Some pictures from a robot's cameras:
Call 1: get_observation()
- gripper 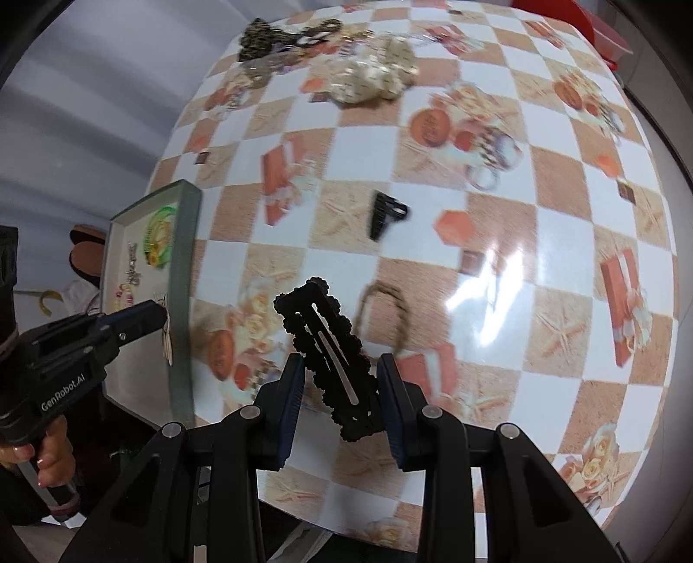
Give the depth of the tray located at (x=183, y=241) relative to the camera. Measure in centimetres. 25.7 cm
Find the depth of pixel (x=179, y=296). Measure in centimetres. 25.4 cm
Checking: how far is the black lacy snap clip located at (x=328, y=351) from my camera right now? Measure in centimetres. 12.4 cm
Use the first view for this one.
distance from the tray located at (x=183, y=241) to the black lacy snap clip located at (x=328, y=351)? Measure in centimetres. 23.2 cm
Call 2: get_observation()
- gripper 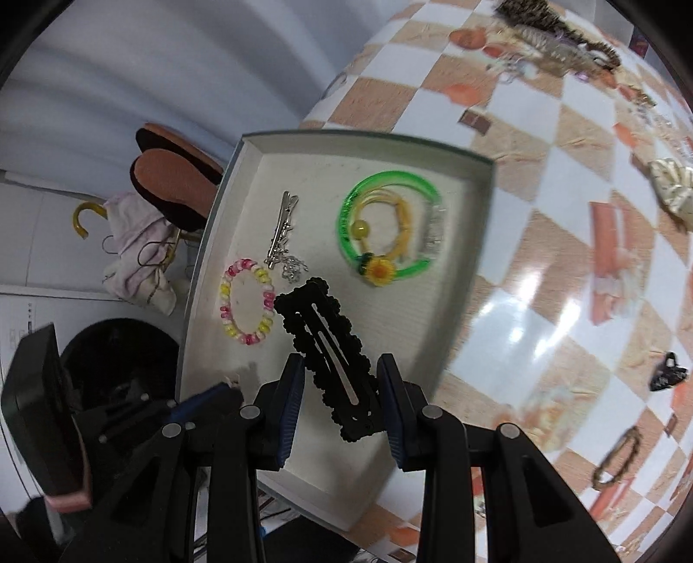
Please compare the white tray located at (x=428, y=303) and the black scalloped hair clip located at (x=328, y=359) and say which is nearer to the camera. the black scalloped hair clip
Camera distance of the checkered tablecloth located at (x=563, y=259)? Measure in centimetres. 13.7 cm
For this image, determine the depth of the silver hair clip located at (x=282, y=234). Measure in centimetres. 21.3 cm
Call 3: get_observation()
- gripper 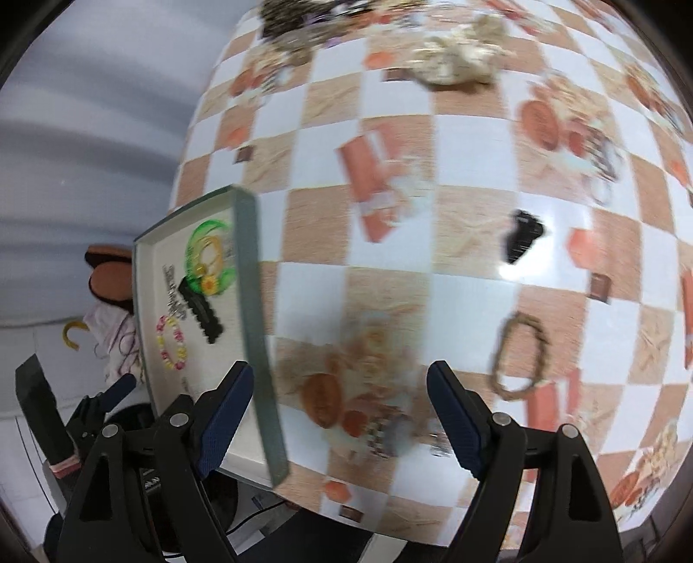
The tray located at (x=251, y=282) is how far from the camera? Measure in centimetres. 22.4 cm
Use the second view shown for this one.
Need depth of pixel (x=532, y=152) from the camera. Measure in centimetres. 14.4 cm
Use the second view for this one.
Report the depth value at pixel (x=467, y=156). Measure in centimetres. 13.7 cm
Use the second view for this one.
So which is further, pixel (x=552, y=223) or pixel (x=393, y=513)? pixel (x=393, y=513)
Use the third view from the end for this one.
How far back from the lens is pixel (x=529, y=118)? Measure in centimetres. 17.0 cm
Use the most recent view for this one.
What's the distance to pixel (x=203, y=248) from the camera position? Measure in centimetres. 26.5 cm
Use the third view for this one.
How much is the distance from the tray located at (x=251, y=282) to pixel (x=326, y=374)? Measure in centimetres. 10.2 cm
